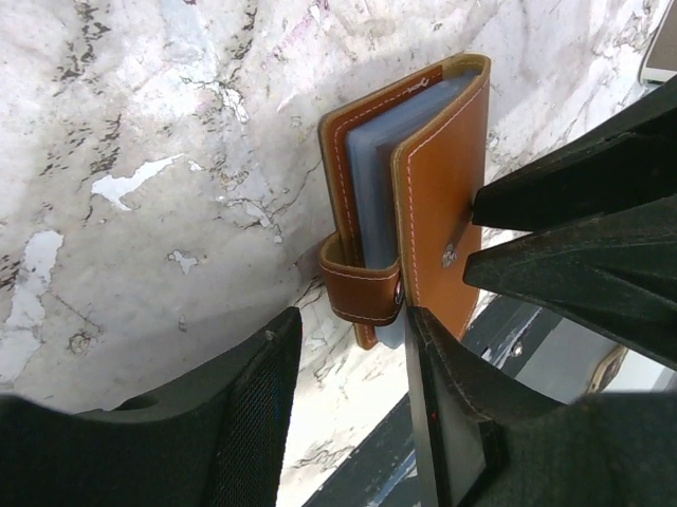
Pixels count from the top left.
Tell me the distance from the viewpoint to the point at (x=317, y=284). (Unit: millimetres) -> 163
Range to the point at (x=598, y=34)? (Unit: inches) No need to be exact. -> 10
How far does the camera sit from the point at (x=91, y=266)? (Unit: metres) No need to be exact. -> 0.11
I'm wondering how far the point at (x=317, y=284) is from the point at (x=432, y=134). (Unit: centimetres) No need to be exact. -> 7
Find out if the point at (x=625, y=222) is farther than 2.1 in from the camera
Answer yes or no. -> Yes
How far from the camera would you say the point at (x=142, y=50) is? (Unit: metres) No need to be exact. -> 0.10
